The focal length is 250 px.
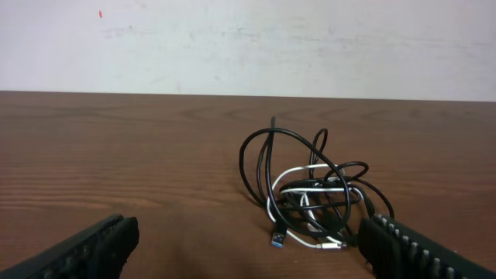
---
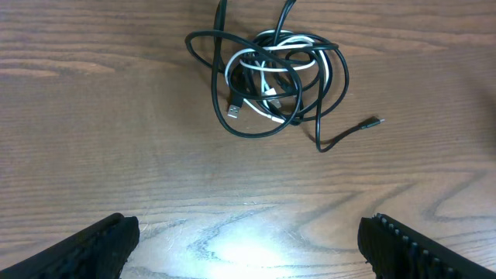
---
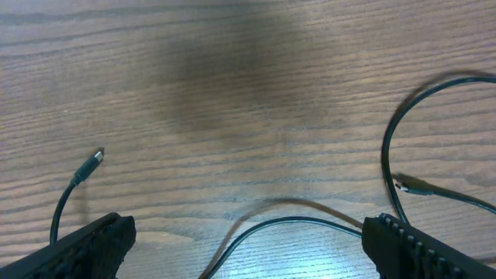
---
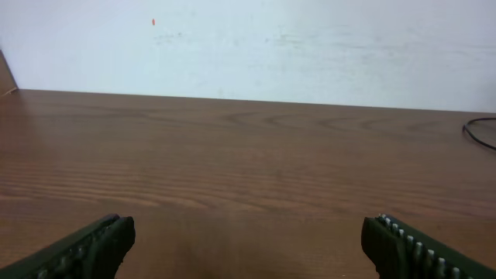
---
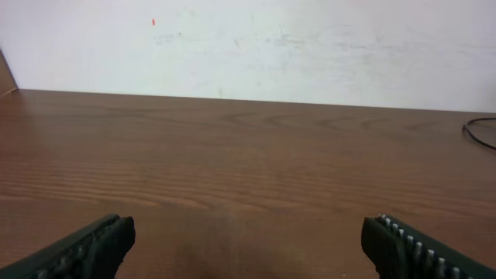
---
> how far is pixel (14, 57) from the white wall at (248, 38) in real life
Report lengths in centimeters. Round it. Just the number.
54
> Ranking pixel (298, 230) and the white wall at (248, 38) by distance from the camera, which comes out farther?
white wall at (248, 38)
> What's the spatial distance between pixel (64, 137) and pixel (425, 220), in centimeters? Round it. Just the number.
57
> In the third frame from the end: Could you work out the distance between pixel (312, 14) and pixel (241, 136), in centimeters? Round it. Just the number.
13
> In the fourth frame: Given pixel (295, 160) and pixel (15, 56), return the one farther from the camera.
pixel (15, 56)
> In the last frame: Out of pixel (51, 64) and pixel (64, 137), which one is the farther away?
pixel (51, 64)
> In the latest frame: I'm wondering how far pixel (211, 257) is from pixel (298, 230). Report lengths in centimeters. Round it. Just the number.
10
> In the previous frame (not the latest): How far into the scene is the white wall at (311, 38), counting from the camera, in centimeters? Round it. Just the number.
54
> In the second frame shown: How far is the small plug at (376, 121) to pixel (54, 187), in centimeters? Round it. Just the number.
39
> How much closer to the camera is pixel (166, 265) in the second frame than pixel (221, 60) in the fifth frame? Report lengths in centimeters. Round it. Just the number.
28
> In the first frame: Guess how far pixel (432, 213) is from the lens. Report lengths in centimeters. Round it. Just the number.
33
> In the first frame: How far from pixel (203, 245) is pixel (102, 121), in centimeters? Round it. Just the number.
34
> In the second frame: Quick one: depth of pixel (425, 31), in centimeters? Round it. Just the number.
35
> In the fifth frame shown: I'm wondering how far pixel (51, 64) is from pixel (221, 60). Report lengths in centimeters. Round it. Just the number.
40
